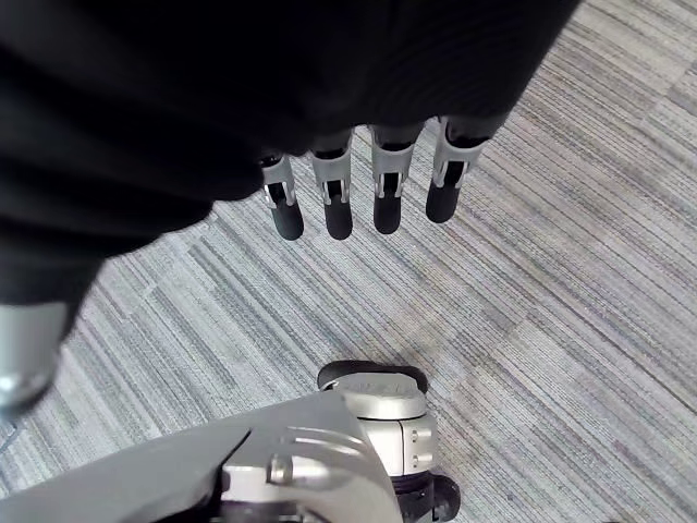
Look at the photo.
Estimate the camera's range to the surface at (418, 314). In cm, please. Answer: 56.5 cm
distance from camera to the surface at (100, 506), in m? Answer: 0.116 m
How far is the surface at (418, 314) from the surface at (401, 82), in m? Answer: 0.514 m
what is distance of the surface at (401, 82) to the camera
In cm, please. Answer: 7.8 cm
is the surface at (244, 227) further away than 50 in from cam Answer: nope
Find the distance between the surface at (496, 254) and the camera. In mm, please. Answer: 561 mm
